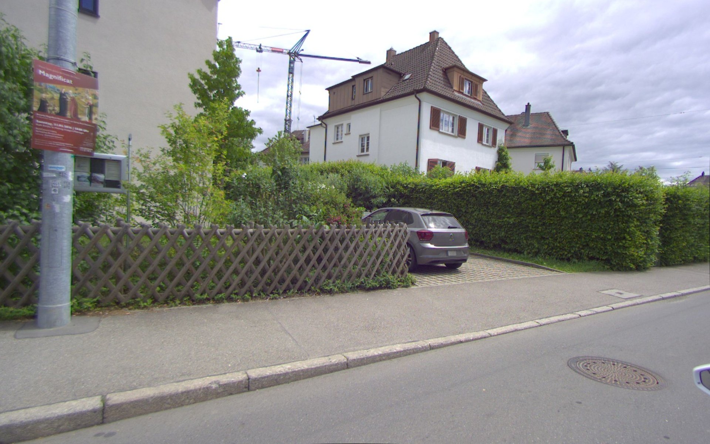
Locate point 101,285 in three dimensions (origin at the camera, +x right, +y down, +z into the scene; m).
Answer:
(-3.57, 0.81, 5.08)

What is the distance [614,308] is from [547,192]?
17.9ft

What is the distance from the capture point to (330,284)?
6034 mm

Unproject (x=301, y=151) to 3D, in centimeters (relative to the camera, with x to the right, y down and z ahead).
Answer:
(-732, -921, 4744)

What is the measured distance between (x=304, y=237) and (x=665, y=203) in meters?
12.7

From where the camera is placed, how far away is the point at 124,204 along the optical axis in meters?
5.58

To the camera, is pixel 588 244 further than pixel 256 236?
Yes

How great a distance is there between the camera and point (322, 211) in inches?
274

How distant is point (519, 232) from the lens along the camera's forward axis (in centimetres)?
1184

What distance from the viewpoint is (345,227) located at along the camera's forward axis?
7.03 meters

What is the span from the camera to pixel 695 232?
13933 millimetres

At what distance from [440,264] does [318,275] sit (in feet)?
14.0

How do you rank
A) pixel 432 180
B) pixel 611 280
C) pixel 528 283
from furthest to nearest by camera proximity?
1. pixel 432 180
2. pixel 611 280
3. pixel 528 283

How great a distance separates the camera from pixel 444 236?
327 inches

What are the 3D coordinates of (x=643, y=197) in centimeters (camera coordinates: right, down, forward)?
(835, -76, 1065)

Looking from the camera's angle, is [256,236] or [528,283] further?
[528,283]

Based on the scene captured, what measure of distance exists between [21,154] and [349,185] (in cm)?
1210

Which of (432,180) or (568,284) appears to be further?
(432,180)

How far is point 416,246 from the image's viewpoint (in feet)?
26.5

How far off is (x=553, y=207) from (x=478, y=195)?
8.35ft

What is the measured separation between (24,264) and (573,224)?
40.4 ft

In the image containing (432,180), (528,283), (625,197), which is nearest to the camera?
(528,283)

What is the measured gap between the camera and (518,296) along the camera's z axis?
6600 millimetres
